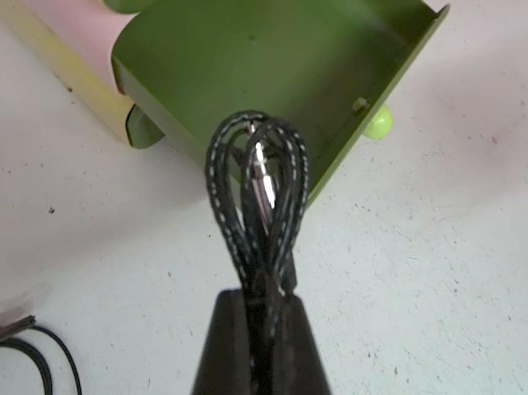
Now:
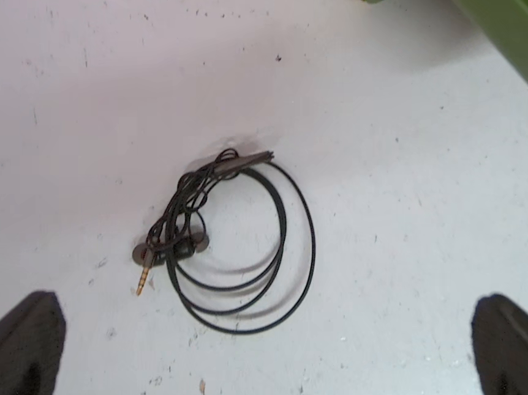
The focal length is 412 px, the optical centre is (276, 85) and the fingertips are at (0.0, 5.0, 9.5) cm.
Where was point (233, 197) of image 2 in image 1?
out of view
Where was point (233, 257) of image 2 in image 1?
out of view
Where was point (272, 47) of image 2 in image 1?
[45, 200]
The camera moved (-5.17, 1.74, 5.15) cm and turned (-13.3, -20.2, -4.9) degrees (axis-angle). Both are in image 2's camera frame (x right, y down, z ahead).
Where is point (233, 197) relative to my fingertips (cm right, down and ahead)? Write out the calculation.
Same point in image 1: out of view, so can't triangulate
Estimated depth: about 26.5 cm
Right of the camera: about -2.8 cm
Down from the camera: about 6.8 cm
Offset = (right, down, depth) - fingertips = (-2.8, 6.8, 26.5) - (0.0, 5.0, 9.5) = (-2.8, 1.8, 17.0) cm
Would the fingertips close on that exact spot? no
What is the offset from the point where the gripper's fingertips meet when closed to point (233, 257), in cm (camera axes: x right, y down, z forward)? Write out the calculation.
Same point in image 1: out of view, so can't triangulate
Estimated depth: about 25.4 cm
Right of the camera: about -2.7 cm
Down from the camera: about 10.0 cm
Offset = (right, down, depth) - fingertips = (-2.7, 10.0, 25.4) - (0.0, 5.0, 9.5) = (-2.7, 5.0, 15.9) cm
Would the fingertips close on that exact spot? no
